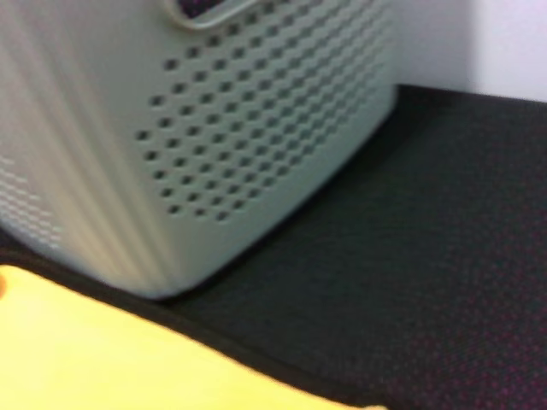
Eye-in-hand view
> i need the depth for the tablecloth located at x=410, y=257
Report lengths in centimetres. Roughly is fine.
25
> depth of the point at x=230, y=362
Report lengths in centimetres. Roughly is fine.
23
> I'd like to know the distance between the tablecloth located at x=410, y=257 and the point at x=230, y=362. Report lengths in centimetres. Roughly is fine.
10
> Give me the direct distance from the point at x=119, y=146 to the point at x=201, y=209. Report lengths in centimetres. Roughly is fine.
6
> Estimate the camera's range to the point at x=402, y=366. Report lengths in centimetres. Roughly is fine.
21
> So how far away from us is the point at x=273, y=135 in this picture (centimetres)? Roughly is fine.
25
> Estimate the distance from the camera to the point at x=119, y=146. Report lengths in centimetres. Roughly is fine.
20
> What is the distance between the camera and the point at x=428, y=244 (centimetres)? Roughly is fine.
26
